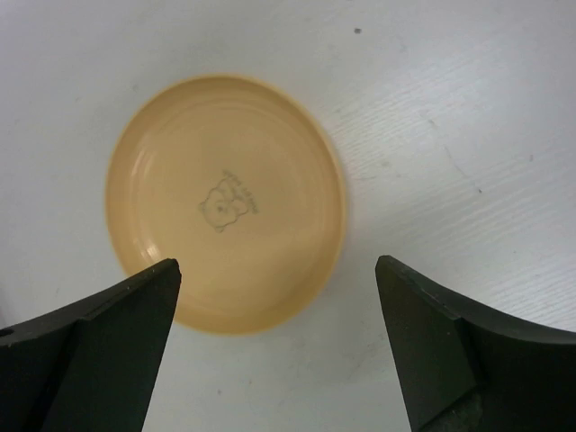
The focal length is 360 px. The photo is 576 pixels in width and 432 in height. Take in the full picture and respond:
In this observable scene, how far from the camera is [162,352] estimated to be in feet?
0.412

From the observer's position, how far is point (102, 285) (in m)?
0.332

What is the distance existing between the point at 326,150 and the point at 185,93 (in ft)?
0.386

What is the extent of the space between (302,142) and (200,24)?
0.127 meters

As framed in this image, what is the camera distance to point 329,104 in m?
0.261

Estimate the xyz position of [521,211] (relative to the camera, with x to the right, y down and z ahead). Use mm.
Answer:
(155, -4, 235)

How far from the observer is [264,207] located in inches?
10.83

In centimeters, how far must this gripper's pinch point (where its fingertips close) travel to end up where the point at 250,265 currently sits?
13.6

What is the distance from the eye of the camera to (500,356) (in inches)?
2.40

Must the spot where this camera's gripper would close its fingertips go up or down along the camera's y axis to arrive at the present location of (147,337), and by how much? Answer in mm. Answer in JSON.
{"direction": "down", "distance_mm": 19}

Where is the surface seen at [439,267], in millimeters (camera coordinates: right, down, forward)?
(107, 35, 253)

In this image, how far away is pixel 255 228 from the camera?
278 millimetres

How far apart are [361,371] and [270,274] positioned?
10.4cm

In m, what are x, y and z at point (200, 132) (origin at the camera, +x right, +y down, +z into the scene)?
(-0.071, -0.069, 0.283)

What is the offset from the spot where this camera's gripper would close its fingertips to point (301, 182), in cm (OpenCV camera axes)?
(1.4, -4.7, 11.9)

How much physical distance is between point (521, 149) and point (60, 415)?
270 mm

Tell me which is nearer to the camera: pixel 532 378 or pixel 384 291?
pixel 532 378

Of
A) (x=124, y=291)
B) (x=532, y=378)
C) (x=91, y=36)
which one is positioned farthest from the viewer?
(x=91, y=36)

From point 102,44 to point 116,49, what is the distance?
1.5 centimetres

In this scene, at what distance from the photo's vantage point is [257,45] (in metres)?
0.269

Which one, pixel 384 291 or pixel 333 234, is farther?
pixel 333 234

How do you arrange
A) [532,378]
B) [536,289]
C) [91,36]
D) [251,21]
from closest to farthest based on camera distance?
1. [532,378]
2. [536,289]
3. [251,21]
4. [91,36]

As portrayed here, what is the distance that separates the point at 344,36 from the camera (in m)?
0.253

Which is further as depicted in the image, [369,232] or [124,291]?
[369,232]

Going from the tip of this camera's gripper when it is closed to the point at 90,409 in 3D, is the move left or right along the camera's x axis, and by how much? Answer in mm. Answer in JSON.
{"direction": "left", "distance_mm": 42}

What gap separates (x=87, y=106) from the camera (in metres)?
0.314

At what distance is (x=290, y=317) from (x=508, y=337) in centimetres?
21.5
